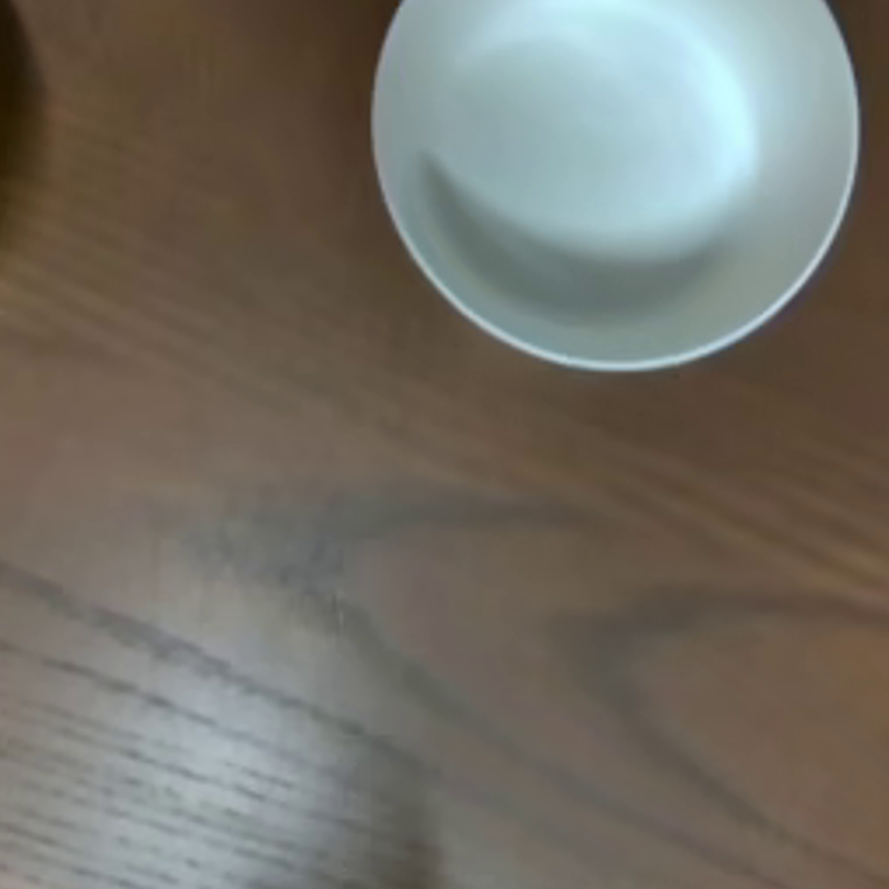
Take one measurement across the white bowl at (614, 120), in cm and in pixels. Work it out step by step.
Real size ≈ 12.0 cm
Opposite edges: (376, 124), (855, 124)
Size in the image = 855 - 376 = 479 px
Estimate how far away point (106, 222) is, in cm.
31.4
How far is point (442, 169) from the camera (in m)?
0.316
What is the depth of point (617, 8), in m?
0.316
